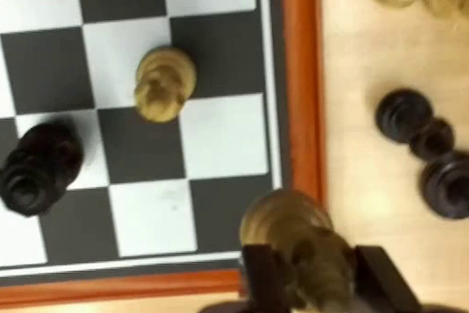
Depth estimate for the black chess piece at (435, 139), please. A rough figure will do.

approx. 33cm

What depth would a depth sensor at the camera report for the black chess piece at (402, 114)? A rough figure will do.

approx. 32cm

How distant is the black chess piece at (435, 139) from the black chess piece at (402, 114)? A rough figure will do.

approx. 2cm

